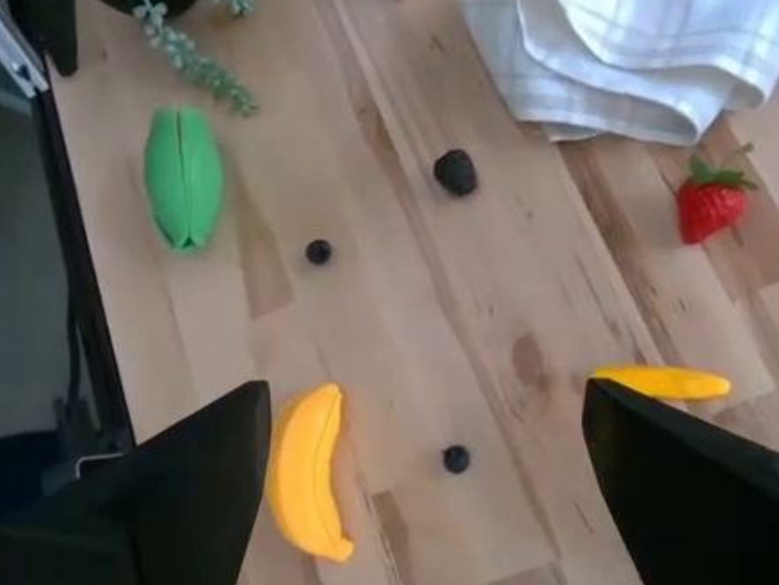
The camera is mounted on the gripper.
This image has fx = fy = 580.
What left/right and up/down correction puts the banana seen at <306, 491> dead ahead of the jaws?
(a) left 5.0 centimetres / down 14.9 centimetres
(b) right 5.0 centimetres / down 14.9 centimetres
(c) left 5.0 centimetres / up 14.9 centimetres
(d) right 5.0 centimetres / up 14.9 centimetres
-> a
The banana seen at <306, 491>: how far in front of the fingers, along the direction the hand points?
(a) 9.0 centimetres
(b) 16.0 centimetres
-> b
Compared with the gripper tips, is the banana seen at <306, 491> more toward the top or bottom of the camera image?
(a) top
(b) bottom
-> b
